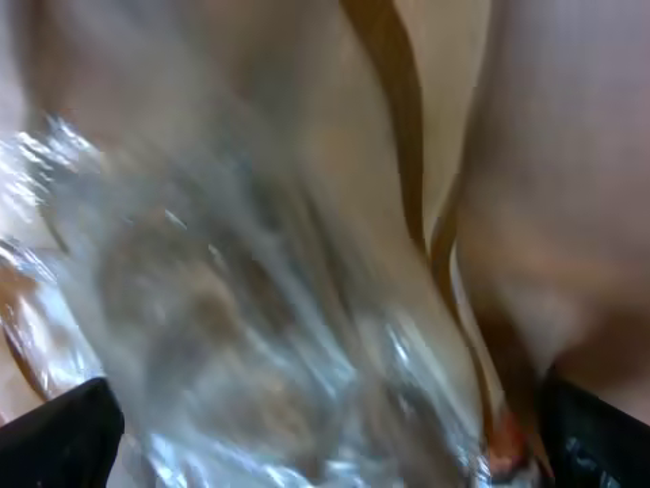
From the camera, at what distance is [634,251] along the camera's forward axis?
0.078m

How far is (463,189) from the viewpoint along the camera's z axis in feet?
0.259

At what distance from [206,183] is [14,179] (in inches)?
1.82

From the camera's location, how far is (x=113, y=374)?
0.367ft

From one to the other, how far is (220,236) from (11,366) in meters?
0.079

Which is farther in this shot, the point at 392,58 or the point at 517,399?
the point at 517,399

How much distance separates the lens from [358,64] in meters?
0.074

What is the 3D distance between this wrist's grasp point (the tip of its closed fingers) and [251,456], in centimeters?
3.1

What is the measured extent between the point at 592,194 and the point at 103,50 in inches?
3.61

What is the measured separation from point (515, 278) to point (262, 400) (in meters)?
0.062

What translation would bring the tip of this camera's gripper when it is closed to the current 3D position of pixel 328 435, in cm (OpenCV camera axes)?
(-0.1, 1.0, 0.6)

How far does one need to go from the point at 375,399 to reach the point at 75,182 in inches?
3.11

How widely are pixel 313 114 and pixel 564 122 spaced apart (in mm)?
42

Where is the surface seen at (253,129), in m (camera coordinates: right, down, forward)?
(-0.013, -0.021, 0.081)

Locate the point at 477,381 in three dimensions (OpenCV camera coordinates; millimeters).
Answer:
(31, 28, 90)

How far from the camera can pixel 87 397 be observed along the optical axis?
0.276 feet

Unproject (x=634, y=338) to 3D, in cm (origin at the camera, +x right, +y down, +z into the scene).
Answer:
(6.1, 1.9, 8.5)

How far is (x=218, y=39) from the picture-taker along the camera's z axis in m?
0.076

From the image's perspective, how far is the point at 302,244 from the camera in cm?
8.6

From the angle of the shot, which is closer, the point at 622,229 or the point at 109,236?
the point at 622,229

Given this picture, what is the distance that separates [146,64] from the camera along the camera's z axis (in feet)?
0.266

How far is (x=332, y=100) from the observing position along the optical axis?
7.7 centimetres

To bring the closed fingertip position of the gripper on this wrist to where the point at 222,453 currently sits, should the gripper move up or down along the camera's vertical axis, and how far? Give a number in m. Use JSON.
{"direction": "down", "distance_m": 0.018}

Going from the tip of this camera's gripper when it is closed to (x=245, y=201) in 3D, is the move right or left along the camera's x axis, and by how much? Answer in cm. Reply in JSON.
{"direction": "left", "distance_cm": 1.7}
